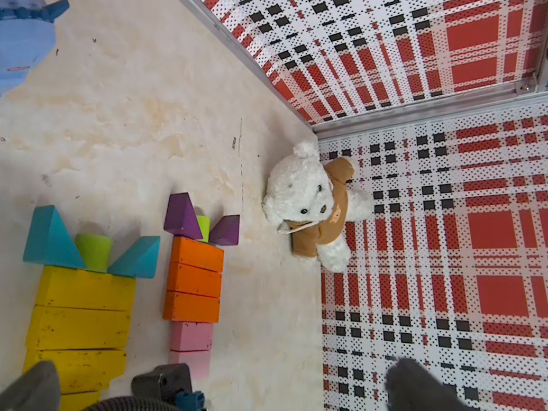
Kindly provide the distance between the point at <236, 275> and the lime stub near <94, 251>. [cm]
Around 26 centimetres.

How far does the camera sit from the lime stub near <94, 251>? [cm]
Around 31 centimetres.

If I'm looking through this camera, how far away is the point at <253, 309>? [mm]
Around 578 millimetres.

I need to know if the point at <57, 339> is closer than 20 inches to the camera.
Yes.

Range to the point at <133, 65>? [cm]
Around 38 centimetres.

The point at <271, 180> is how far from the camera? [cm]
Around 63 centimetres.

